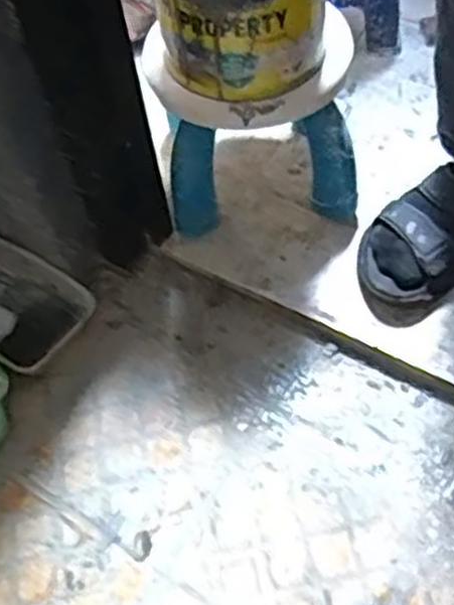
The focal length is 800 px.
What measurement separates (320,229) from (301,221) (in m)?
0.025

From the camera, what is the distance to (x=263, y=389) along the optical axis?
0.886 meters

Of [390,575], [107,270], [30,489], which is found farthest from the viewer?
[107,270]

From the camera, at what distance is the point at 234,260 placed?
37.46 inches

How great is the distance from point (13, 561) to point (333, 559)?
1.009ft

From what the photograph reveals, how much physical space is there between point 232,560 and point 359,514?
13.2 centimetres

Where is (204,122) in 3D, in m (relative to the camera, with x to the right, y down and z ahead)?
(-0.024, -0.192, 0.840)

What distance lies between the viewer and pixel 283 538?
80.7cm

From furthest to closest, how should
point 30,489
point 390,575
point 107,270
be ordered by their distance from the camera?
point 107,270
point 30,489
point 390,575

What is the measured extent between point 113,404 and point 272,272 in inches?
9.15

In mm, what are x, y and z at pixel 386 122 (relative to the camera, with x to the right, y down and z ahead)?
(216, -244, 1062)

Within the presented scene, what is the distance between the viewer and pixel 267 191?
39.11 inches

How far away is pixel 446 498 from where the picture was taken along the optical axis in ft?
2.607

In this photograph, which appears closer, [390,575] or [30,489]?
[390,575]

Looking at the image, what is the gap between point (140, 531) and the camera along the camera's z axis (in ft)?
2.696

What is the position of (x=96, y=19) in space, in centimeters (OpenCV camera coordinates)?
(-11.8, -25.4, 70.3)

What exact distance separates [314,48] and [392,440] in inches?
16.22

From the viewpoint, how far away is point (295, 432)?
853 mm

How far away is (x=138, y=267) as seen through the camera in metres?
0.960

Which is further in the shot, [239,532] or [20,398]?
[20,398]

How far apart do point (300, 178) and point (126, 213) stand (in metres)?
0.233

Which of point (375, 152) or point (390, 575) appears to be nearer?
point (390, 575)

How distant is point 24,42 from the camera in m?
0.687
